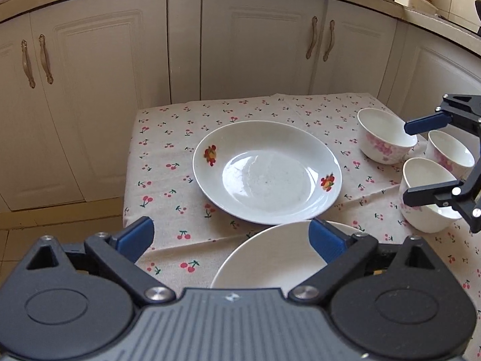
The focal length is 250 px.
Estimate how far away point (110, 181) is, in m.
0.793
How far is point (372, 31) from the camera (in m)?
0.713
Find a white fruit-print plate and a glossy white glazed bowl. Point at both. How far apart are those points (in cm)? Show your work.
White fruit-print plate: pixel (263, 171), depth ~ 32.2 cm
Glossy white glazed bowl: pixel (445, 144), depth ~ 34.6 cm
Offset across the image ~ 36.4 cm
Depth offset = 34.6 - 32.2 = 2.4 cm
Distance = sqrt(offset across the image**2 + depth offset**2) = sqrt(36.4**2 + 2.4**2) = 36.5 cm
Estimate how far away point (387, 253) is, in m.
0.082
